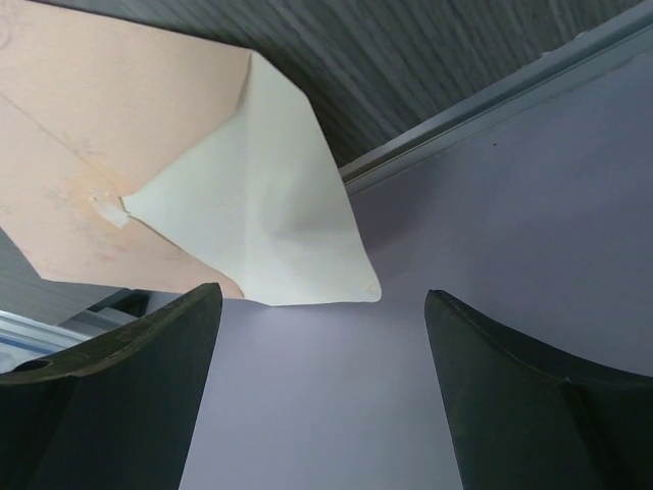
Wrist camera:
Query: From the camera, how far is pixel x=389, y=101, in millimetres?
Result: 125 millimetres.
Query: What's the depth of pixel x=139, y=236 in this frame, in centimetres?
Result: 19.1 centimetres.
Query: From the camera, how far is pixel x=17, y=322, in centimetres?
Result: 30.1 centimetres.
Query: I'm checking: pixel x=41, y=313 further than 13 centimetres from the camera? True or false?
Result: True.
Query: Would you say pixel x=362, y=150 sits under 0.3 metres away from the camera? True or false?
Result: True.
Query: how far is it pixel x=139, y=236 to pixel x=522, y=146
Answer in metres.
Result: 0.171 metres.
